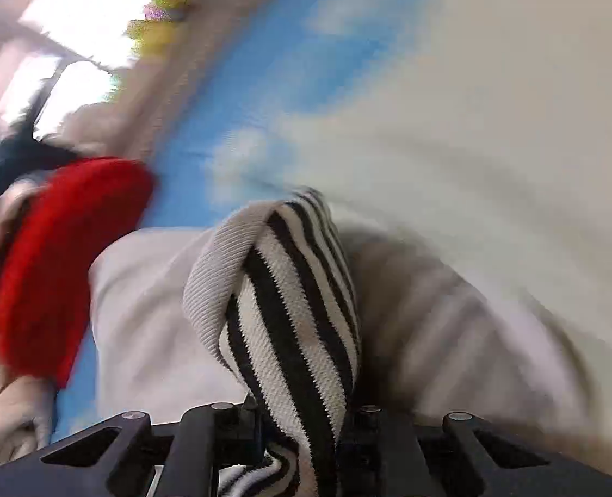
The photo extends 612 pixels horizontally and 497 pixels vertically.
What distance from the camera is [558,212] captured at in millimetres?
156

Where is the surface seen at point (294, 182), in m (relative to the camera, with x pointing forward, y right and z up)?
(0.383, -0.011, 0.063)

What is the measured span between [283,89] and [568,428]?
1.768 ft

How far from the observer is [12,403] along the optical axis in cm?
76.2

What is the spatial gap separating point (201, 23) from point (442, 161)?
1295 millimetres

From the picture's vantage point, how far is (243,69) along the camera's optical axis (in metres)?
0.820

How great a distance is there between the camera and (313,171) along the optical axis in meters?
0.364

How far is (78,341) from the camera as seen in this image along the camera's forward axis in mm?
828

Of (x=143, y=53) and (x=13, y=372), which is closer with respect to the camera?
(x=13, y=372)

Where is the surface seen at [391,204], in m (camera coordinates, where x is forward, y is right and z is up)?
(0.252, 0.054, 0.028)

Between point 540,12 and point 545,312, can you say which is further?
point 540,12

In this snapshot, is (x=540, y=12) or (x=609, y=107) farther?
(x=540, y=12)

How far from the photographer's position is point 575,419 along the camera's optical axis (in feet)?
0.362

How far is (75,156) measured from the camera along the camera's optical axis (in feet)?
3.052

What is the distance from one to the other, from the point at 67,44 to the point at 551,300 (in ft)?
7.826

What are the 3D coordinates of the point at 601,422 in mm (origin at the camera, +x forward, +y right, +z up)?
(102, 101, -55)

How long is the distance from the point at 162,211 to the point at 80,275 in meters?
0.248

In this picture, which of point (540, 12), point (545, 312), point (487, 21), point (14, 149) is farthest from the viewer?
point (14, 149)

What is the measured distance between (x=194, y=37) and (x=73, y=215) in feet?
2.644

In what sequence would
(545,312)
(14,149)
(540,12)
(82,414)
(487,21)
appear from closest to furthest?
(545,312), (540,12), (487,21), (82,414), (14,149)

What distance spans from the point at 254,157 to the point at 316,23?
0.292 metres

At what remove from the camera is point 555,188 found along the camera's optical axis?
0.162 m

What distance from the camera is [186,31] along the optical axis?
3.982 feet
